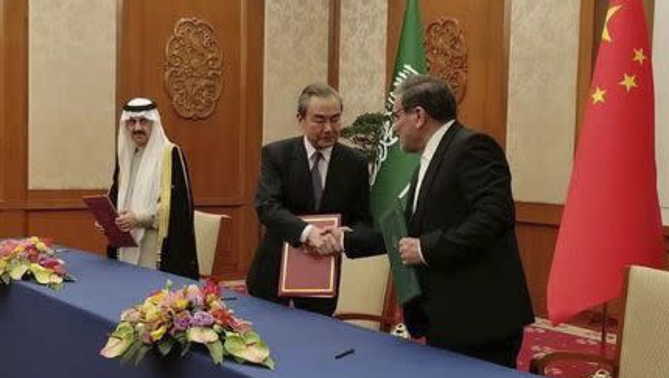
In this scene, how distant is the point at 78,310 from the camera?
3.09 m

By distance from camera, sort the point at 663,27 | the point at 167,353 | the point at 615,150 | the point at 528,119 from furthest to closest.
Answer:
1. the point at 528,119
2. the point at 663,27
3. the point at 615,150
4. the point at 167,353

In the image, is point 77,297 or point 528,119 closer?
point 77,297

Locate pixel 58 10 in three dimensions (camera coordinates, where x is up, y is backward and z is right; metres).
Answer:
(1.52, -7.75, -2.35)

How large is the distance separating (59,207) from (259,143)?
6.85 ft

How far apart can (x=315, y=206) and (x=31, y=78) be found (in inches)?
185

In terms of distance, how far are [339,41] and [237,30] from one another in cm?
108

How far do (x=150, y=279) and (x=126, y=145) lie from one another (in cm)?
102

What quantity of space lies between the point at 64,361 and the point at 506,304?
1556 millimetres

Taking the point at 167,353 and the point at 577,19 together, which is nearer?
the point at 167,353

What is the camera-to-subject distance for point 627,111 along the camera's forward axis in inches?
191

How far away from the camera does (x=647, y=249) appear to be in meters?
4.83

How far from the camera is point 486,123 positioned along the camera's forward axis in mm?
7695

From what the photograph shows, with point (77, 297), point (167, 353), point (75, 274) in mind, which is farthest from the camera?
point (75, 274)

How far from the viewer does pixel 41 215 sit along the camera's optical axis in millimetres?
7750

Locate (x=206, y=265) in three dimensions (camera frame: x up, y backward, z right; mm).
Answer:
(-409, -4911, -690)

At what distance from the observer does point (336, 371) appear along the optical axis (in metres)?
2.33

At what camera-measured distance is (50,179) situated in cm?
778

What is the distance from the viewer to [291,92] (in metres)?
9.16

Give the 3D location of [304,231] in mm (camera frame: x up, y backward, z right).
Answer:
(-153, -3354, -112)

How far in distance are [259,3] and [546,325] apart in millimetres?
4145

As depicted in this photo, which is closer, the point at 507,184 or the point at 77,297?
the point at 507,184

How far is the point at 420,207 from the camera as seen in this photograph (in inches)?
108
